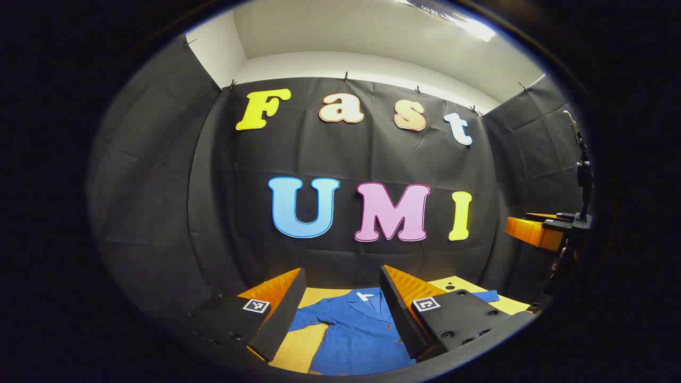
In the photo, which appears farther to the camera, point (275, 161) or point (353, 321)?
point (275, 161)

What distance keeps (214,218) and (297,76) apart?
1080 millimetres

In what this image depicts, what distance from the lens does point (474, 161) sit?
786 mm

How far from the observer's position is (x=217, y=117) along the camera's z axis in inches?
28.24

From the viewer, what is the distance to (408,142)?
2.577ft

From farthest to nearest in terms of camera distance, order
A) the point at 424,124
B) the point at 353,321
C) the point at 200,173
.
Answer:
the point at 424,124
the point at 200,173
the point at 353,321

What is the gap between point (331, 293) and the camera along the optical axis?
73.0 cm

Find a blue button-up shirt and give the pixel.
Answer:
(356, 332)

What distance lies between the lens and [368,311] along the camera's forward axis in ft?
1.763

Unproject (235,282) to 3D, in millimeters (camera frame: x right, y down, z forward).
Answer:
(-616, 576, 744)

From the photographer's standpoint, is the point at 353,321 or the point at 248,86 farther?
the point at 248,86

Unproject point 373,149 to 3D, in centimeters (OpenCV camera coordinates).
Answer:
(16.0, -25.8, 77.8)

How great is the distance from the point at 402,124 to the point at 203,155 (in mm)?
1107

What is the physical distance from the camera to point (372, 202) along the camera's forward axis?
767 millimetres

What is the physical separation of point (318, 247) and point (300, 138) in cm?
60.2

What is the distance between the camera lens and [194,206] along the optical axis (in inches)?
25.29

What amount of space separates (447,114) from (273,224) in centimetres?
126.3

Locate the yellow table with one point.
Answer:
(298, 348)

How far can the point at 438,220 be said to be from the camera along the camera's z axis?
772mm

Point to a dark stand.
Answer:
(582, 175)
